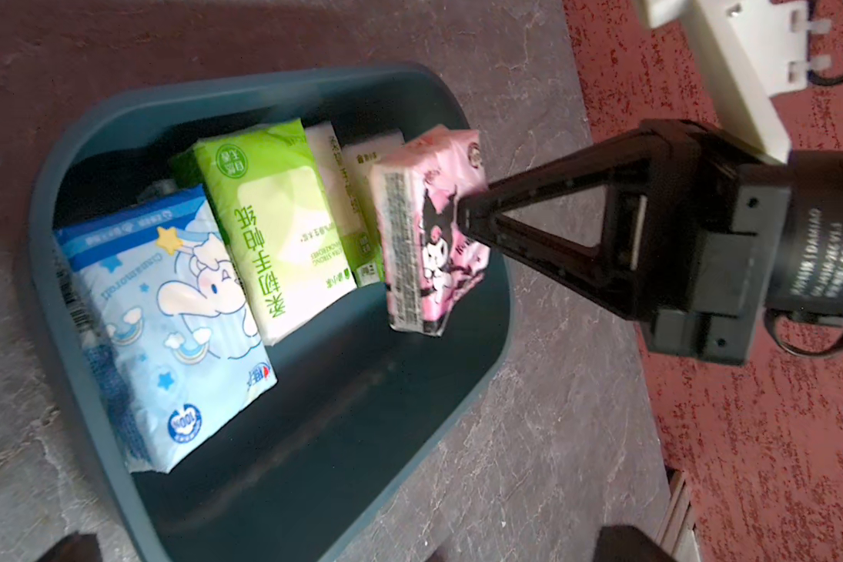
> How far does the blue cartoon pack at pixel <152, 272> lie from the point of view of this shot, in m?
0.159 meters
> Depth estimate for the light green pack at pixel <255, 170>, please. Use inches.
7.7 inches
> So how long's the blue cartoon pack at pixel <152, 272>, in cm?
7.1 centimeters
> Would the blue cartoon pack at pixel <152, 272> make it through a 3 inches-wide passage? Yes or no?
yes
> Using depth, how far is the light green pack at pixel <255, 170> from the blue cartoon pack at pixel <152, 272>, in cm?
5.7 centimeters
